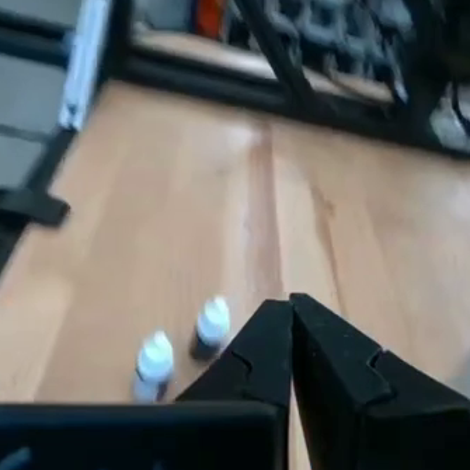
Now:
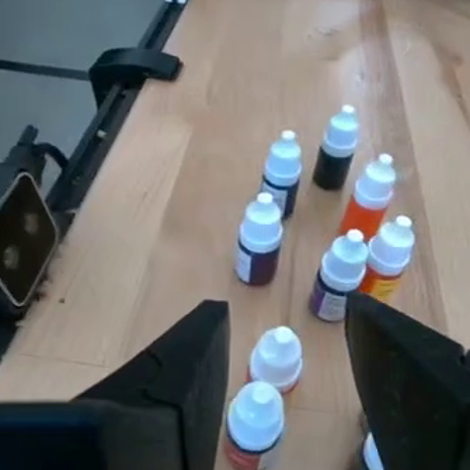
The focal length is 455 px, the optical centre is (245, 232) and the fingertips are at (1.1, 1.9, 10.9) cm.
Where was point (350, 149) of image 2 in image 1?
[222, 325]
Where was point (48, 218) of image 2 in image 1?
out of view
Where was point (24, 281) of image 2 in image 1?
out of view
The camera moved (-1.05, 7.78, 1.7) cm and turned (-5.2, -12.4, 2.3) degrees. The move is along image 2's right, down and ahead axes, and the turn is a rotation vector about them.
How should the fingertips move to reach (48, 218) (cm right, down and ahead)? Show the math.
In image 1: out of view, so can't triangulate
Estimated depth: about 19.7 cm
Right of the camera = (x - centre x) * depth / focal length = (48 - 245) * 19.7 / 455 = -8.5 cm
Down from the camera = (y - centre y) * depth / focal length = (218 - 232) * 19.7 / 455 = -0.6 cm
From the fingertips = (right, down, depth) - fingertips = (-8.5, -0.6, 19.7) - (1.1, 1.9, 10.9) = (-9.6, -2.5, 8.8) cm
Between the fingers? no
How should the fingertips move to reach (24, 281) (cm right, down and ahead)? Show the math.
In image 1: out of view, so can't triangulate
Estimated depth: about 18.4 cm
Right of the camera = (x - centre x) * depth / focal length = (24 - 245) * 18.4 / 455 = -8.9 cm
Down from the camera = (y - centre y) * depth / focal length = (281 - 232) * 18.4 / 455 = 2.0 cm
From the fingertips = (right, down, depth) - fingertips = (-8.9, 2.0, 18.4) - (1.1, 1.9, 10.9) = (-10.0, 0.1, 7.5) cm
Between the fingers? no
